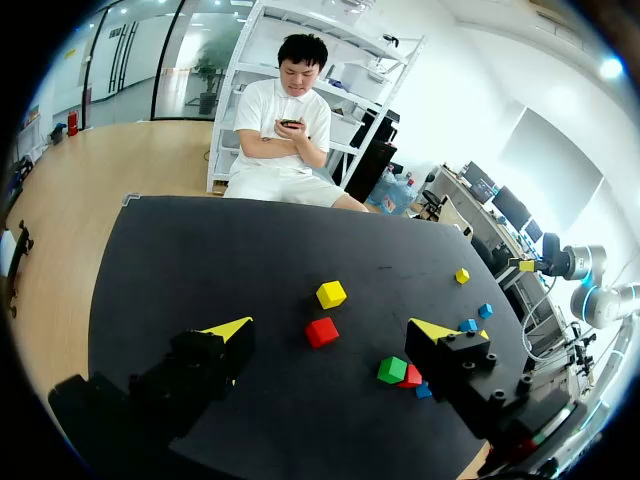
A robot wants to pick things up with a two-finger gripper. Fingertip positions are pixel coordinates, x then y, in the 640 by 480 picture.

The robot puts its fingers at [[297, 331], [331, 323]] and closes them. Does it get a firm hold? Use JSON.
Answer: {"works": true}

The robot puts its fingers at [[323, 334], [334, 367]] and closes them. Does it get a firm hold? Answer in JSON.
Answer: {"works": false, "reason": "finger_hits_object"}

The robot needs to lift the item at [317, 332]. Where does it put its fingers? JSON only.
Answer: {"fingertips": [[316, 318], [327, 351]]}

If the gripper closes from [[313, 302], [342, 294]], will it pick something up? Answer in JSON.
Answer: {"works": true}

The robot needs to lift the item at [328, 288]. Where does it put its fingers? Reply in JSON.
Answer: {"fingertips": [[309, 308], [347, 291]]}

